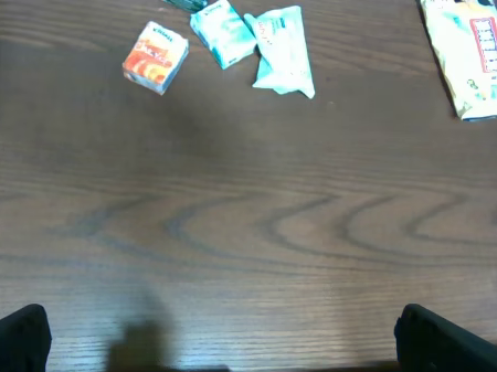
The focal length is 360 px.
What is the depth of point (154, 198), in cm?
41.0
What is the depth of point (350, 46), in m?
0.50
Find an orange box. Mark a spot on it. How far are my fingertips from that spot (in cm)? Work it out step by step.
Where the fingertips would meet: pixel (214, 326), depth: about 9.5 cm
Orange box: pixel (161, 49), depth: about 42.1 cm
Forward = object depth - fingertip depth = 42.1 - 9.5 = 32.6 cm
Right of the fingertips: about -6.6 cm
Down from the fingertips: about -21.1 cm
Total distance = sqrt(forward^2 + right^2 + down^2) = sqrt(32.6^2 + (-6.6)^2 + (-21.1)^2) = 39.4 cm
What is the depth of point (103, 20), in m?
0.44
